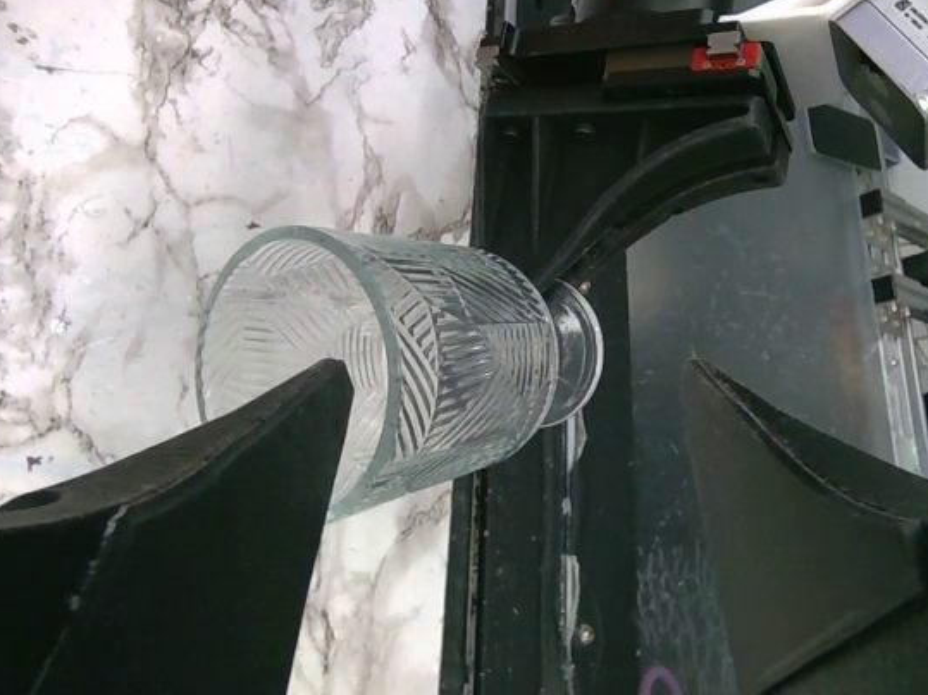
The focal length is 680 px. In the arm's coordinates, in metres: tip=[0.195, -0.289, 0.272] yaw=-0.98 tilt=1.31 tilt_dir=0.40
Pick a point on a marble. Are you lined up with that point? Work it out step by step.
Marble: at (233, 57)
Where the gripper would land if lowered vertically: (477, 390)
Error right in the image ≈ -0.050 m
Error up in the image ≈ 0.238 m
Image right, in the arm's axes = (cos(yaw), sin(yaw)) = (cos(-0.98), sin(-0.98)) = (0.557, -0.830)
Image up, in the arm's axes = (-sin(yaw), cos(yaw)) = (0.830, 0.557)
Move = error right · image right + error up · image up = -0.050 · (0.557, -0.830) + 0.238 · (0.830, 0.557) = (0.170, 0.174) m
Goal = tip + move = (0.195, -0.289) + (0.170, 0.174) = (0.365, -0.115) m
Length of the move = √(0.170² + 0.174²) = 0.243 m
Lined up (within 0.02 m)? 0.243 ≥ 0.02, so no
